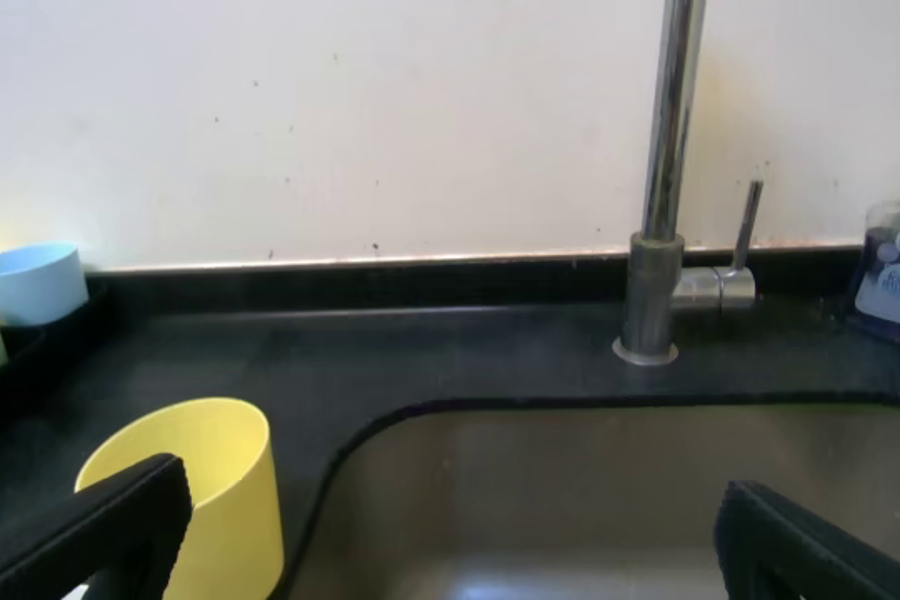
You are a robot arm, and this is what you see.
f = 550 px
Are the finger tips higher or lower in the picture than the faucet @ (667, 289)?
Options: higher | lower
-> lower
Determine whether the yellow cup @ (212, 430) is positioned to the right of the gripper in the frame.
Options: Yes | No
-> No
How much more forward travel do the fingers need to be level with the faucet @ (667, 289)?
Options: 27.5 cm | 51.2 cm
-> 27.5 cm
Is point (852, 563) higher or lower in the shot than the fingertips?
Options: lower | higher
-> lower
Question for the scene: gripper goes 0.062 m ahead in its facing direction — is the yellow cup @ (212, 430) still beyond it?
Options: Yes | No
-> Yes
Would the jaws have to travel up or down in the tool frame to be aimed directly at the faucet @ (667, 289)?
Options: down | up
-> down
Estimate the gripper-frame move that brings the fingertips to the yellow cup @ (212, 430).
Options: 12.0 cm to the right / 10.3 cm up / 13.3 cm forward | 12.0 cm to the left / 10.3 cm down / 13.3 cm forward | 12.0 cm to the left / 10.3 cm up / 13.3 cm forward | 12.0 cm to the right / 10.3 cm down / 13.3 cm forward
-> 12.0 cm to the left / 10.3 cm down / 13.3 cm forward
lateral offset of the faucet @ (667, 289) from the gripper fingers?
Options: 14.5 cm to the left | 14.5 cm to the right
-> 14.5 cm to the right
